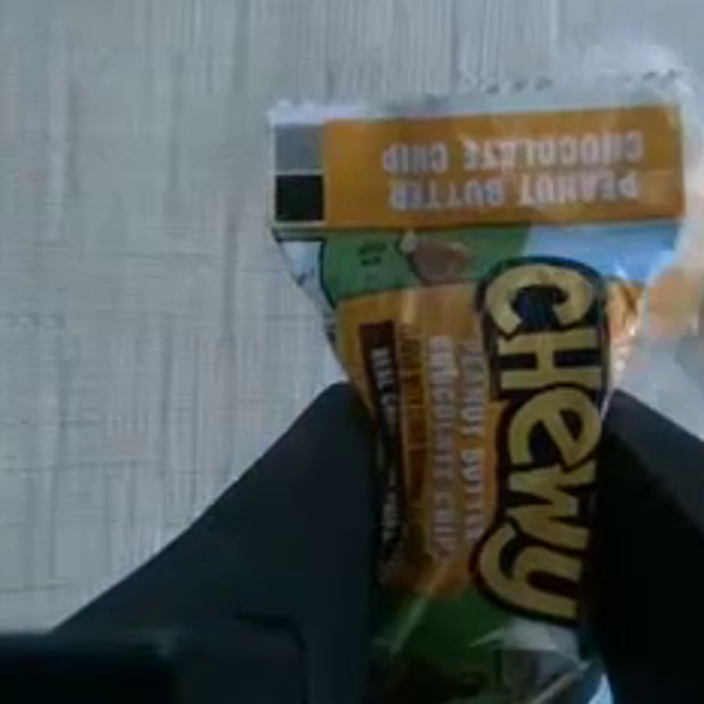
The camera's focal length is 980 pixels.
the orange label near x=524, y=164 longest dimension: 0.030 m
